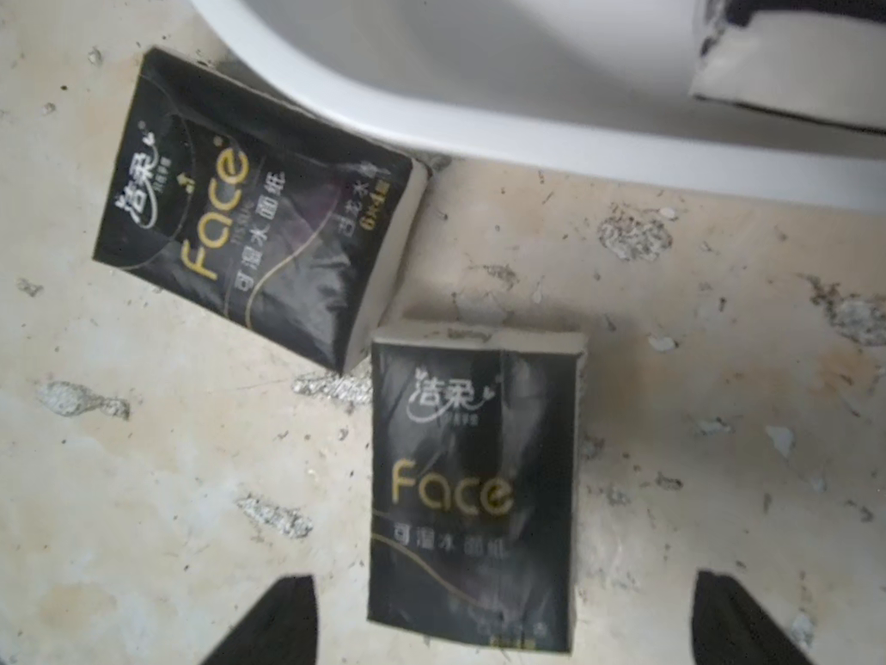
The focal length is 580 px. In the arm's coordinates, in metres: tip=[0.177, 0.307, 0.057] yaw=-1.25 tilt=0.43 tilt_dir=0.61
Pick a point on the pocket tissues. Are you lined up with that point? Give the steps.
Pocket tissues: at (474, 491)
Where the gripper would land: (496, 541)
Error right in the picture ≈ -0.004 m
Error up in the picture ≈ 0.010 m
Picture right, in the arm's axes = (cos(yaw), sin(yaw)) = (cos(-1.25), sin(-1.25)) = (0.315, -0.949)
Picture up, in the arm's axes = (-sin(yaw), cos(yaw)) = (0.949, 0.315)
Move = error right · picture right + error up · picture up = -0.004 · (0.315, -0.949) + 0.010 · (0.949, 0.315) = (0.008, 0.007) m
New position = tip + move = (0.177, 0.307) + (0.008, 0.007) = (0.185, 0.314) m
Distance to move = √(0.008² + 0.007²) = 0.011 m
Lined up (within 0.02 m)? 0.011 < 0.02, so yes
